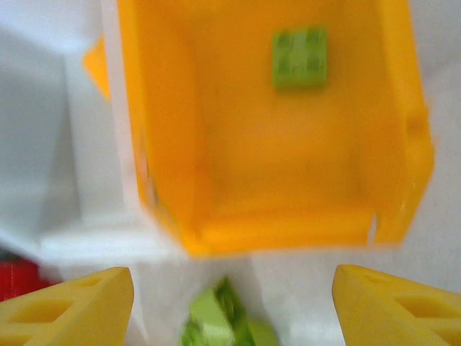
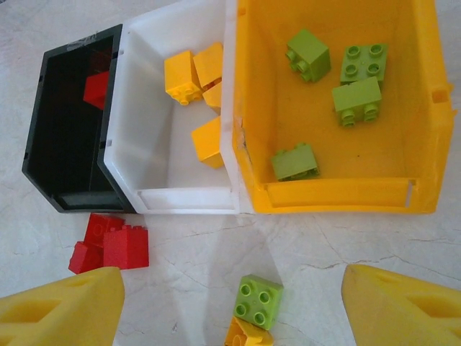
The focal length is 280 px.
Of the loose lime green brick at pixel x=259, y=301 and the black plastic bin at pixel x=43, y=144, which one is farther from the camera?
black plastic bin
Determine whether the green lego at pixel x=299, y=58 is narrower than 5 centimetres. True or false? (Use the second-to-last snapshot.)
true
